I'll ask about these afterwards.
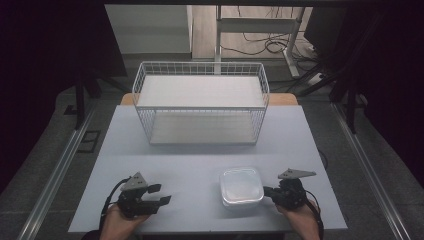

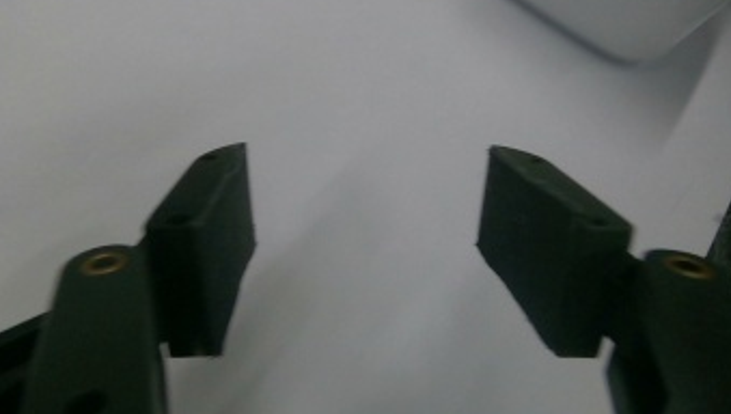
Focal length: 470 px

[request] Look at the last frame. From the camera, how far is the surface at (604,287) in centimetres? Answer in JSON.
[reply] {"answer_cm": 8.0}
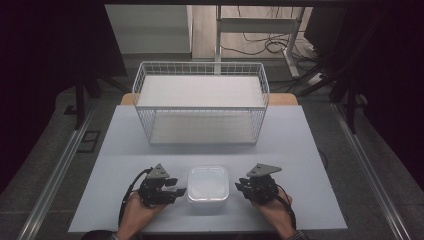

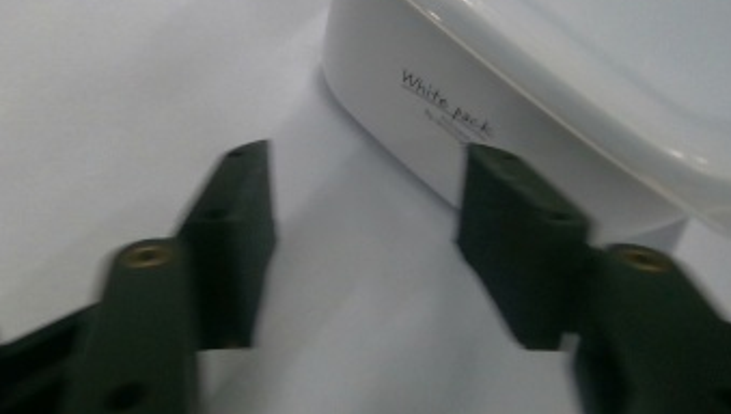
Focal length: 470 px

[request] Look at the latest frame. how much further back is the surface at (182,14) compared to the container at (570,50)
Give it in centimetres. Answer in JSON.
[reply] {"answer_cm": 6.0}
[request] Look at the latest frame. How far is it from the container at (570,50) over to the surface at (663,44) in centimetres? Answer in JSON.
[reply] {"answer_cm": 2.5}
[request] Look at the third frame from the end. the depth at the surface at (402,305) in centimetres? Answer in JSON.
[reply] {"answer_cm": 14.1}
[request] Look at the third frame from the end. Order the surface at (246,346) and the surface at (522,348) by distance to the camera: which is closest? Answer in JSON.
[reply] {"answer": "surface at (246,346)"}
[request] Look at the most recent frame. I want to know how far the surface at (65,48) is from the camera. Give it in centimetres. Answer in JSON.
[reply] {"answer_cm": 13.3}
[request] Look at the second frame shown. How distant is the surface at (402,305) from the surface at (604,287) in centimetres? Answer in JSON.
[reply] {"answer_cm": 6.9}
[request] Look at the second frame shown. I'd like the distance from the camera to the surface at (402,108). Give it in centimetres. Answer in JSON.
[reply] {"answer_cm": 18.1}
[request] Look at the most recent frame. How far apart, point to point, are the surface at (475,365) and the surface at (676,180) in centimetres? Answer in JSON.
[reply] {"answer_cm": 6.6}
